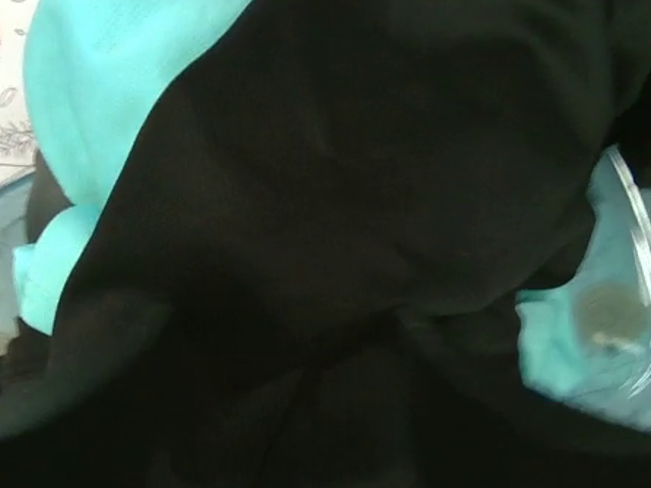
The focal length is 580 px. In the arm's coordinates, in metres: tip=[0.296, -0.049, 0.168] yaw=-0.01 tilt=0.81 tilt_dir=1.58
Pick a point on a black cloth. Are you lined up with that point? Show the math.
Black cloth: pixel (334, 238)
Going straight down, the gripper lands at: (282, 318)
Gap right in the picture ≈ 0.013 m
Gap up in the picture ≈ 0.021 m
Picture right, in the arm's axes = (cos(yaw), sin(yaw)) = (cos(-0.01), sin(-0.01)) = (1.000, -0.010)
Picture up, in the arm's axes = (-sin(yaw), cos(yaw)) = (0.010, 1.000)
Move = gap right × picture right + gap up × picture up = 0.013 × (1.000, -0.010) + 0.021 × (0.010, 1.000) = (0.013, 0.021) m
New position = tip + move = (0.296, -0.049) + (0.013, 0.021) = (0.309, -0.028) m
Length of the move = √(0.013² + 0.021²) = 0.025 m
Lined up (within 0.02 m)? 0.025 ≥ 0.02, so no
